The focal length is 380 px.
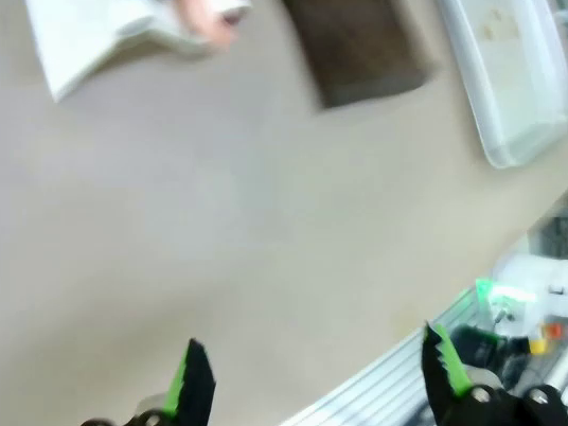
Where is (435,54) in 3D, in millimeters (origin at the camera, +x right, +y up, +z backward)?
(184, 198, -421)

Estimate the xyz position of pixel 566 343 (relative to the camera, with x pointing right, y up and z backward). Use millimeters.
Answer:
(826, -363, -852)

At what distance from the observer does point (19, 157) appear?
0.233 meters

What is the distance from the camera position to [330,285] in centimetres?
36.7

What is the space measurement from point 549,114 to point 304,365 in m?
0.618

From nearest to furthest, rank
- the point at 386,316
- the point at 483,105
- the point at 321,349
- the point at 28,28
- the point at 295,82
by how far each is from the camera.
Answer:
the point at 28,28, the point at 295,82, the point at 321,349, the point at 386,316, the point at 483,105

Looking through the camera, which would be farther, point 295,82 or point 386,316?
point 386,316

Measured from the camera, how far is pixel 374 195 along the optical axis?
0.386 metres

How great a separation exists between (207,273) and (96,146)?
135mm

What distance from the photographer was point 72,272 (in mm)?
256

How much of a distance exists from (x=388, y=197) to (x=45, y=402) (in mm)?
382

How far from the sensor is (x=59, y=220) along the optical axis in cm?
25.1

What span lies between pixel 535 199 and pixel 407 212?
34.1cm

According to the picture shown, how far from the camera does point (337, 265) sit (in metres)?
0.370

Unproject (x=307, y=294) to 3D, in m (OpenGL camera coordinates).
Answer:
(0.023, -0.077, -0.356)

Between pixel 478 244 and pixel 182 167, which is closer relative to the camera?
pixel 182 167

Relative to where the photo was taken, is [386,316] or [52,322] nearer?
[52,322]

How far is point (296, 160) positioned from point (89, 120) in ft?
0.586

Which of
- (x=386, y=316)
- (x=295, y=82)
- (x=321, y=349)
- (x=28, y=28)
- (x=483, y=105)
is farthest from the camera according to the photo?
(x=483, y=105)

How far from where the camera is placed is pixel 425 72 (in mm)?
405

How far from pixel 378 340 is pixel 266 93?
0.288 m

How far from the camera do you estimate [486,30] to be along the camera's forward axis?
0.477m

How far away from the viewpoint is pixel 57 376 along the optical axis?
249 millimetres
